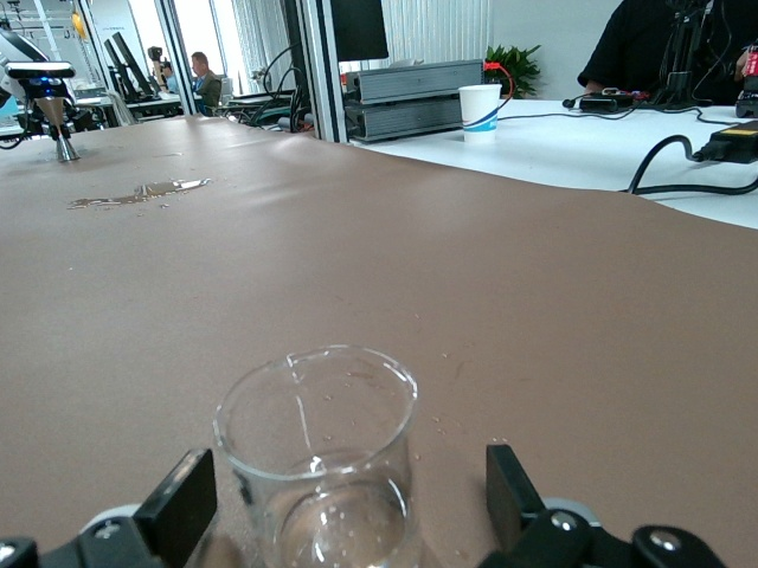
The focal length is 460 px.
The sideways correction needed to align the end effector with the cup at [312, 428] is 1.7 cm left.
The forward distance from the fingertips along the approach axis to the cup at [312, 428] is 2.2 cm.
